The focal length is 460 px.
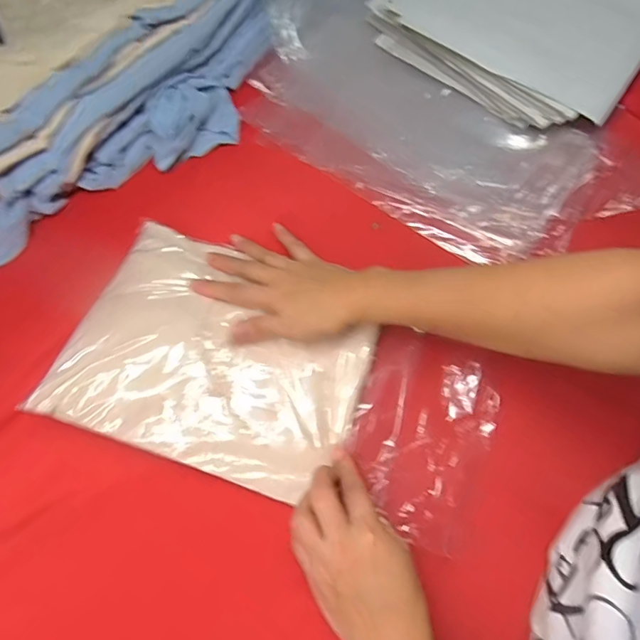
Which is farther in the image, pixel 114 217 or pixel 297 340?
pixel 114 217

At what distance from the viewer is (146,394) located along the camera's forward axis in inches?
15.06

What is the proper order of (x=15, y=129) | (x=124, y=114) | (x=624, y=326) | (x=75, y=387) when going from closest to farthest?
(x=624, y=326)
(x=75, y=387)
(x=15, y=129)
(x=124, y=114)

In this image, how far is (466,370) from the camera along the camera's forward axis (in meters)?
0.408

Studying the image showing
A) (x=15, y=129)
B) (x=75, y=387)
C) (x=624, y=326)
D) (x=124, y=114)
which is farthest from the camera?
(x=124, y=114)

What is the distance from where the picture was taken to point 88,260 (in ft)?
1.710

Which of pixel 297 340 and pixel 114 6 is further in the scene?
pixel 114 6

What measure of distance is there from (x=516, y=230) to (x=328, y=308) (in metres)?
0.221

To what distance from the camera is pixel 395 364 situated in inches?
16.41

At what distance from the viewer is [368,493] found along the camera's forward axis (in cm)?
36.2

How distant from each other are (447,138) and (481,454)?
0.340m

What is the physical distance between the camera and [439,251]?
466 mm

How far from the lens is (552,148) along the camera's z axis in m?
0.492

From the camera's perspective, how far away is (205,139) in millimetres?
538

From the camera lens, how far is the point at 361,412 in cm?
40.7

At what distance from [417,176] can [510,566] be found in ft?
1.223

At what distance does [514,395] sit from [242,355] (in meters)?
0.239

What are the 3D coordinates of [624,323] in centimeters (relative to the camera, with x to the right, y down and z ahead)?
(19.2, 0.2, 29.1)

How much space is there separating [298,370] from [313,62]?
0.392 m

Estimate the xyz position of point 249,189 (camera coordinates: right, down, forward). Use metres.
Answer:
(-0.080, -0.148, 0.524)

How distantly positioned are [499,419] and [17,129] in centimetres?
52.6

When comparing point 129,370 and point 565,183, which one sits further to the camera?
point 565,183

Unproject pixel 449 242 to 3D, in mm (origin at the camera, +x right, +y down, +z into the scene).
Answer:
(131, -79, 466)
